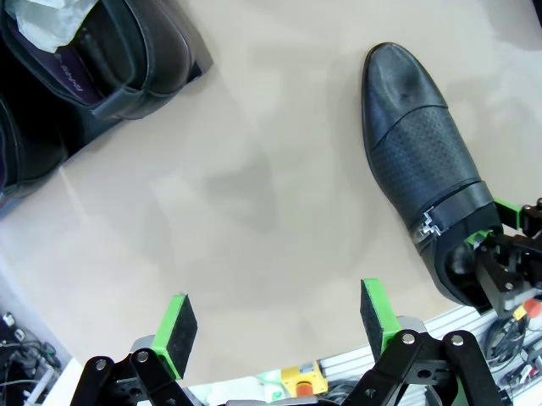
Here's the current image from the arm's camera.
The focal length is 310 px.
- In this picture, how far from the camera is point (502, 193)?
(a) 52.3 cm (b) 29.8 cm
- (b)
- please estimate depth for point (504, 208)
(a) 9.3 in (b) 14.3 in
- (a)
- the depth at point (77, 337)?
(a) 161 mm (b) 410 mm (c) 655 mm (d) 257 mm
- (b)
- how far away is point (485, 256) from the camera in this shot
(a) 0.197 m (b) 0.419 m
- (a)
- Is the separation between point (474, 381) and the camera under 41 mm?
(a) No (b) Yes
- (a)
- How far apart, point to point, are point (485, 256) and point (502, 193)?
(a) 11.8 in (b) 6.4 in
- (b)
